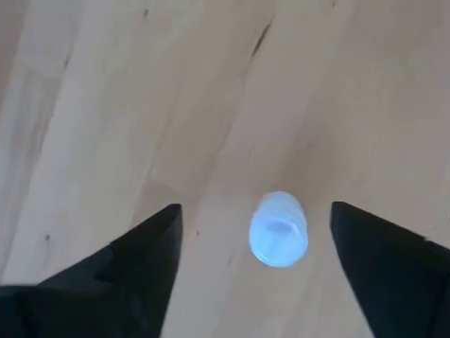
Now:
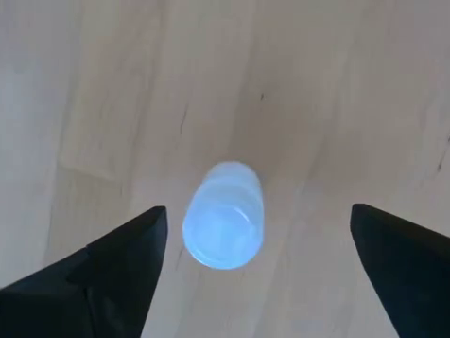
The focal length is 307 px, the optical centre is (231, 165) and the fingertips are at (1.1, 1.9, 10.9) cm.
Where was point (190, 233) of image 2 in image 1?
[255, 237]
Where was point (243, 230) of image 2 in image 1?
[292, 239]
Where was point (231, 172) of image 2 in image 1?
[281, 199]
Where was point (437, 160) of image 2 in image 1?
out of view
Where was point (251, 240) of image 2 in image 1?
[298, 248]
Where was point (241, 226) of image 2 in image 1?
[291, 237]
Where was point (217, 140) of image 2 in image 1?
[272, 174]
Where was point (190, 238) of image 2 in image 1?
[256, 242]
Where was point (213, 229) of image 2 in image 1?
[271, 236]
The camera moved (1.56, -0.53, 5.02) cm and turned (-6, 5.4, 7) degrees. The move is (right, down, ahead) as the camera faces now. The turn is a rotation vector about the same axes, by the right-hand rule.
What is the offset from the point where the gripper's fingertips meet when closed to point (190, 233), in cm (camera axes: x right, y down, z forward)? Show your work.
Same point in image 1: (255, 237)
Lens distortion: small
Without the rotation = (255, 237) rotated by (6, -5.4, -7) degrees = (232, 202)
Parallax in x = 232 − 190 = 42 px
Pixels from centre = 232 − 231 = 1 px
Depth = (focal length × move right − pixels from centre × move ahead) / parallax = (307 × 1.56 − 1 × 5.02) / 42 = (478.92 − 5.02) / 42 = 473.9 / 42 = 11.3 cm
Right of the camera = (x − centre x) × depth / focal length = (190 − 231) × 11.3 / 307 = -1.5 cm
Down from the camera = (y − centre y) × depth / focal length = (233 − 165) × 11.3 / 307 = 2.5 cm
Offset = (right, down, depth) − fingertips = (-1.5, 2.5, 11.3) − (1.1, 1.9, 10.9) = (-2.6, 0.6, 0.4) cm
Between the fingers? maybe
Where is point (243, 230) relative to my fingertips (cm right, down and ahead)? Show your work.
Same point in image 1: (292, 239)
Lens distortion: small
Without the rotation = (292, 239) rotated by (6, -5.4, -7) degrees = (268, 199)
Parallax in y = 199 − 230 = -31 px
Pixels from centre = 199 − 165 = 34 px
Depth = (focal length × move down − pixels from centre × move ahead) / parallax = (307 × (-0.53) − 34 × 5.02) / (-31) = (-162.71 − 170.68) / (-31) = -333.39 / (-31) = 10.8 cm
Right of the camera = (x − centre x) × depth / focal length = (243 − 231) × 10.8 / 307 = 0.4 cm
Down from the camera = (y − centre y) × depth / focal length = (230 − 165) × 10.8 / 307 = 2.3 cm
Offset = (right, down, depth) − fingertips = (0.4, 2.3, 10.8) − (1.1, 1.9, 10.9) = (-0.7, 0.4, -0.1) cm
Between the fingers? yes
